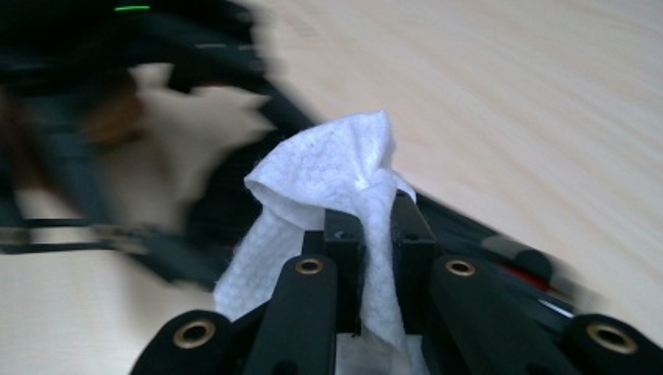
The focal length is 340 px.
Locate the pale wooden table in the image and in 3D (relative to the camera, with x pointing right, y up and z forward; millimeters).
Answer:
[548, 102], at (140, 55, 218)

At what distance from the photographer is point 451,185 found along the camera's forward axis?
0.574 ft

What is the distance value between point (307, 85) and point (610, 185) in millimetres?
182

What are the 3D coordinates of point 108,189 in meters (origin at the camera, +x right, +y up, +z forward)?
(-0.073, -0.001, 0.110)

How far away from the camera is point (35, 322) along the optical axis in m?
0.13

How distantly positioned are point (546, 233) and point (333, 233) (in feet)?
0.42

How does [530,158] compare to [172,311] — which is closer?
[172,311]

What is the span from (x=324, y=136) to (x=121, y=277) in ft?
0.37

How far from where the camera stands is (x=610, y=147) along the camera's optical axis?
192 mm

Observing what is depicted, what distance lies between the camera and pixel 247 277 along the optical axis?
3.80 inches

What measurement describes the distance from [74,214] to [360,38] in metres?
0.23

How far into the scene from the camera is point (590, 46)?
0.852 ft

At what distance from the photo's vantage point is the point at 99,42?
0.385 feet

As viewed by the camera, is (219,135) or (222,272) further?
(219,135)

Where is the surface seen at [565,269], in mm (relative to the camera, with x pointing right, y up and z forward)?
(102, -36, 147)

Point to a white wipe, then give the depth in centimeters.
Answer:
(332, 175), 9.2 centimeters

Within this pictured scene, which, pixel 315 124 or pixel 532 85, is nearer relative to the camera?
pixel 315 124

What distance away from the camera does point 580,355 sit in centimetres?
5.1

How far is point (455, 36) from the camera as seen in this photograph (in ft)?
0.88
